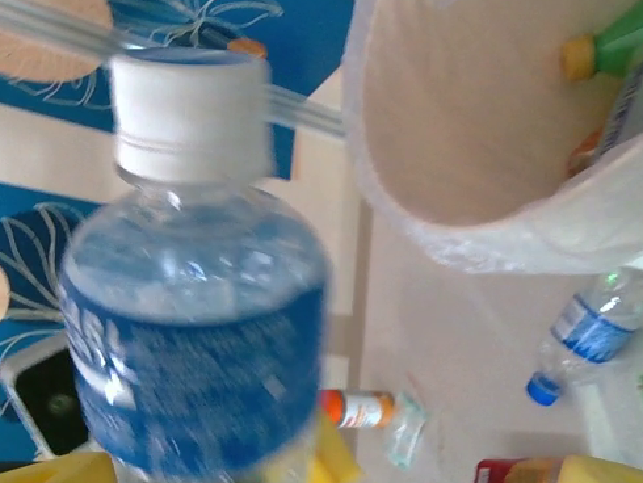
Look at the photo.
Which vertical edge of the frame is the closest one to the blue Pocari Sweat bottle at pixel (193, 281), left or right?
left

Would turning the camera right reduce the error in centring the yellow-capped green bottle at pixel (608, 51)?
yes

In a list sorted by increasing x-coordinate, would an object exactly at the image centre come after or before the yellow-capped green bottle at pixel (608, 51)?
before

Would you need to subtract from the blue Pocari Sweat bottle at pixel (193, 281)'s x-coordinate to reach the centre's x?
no

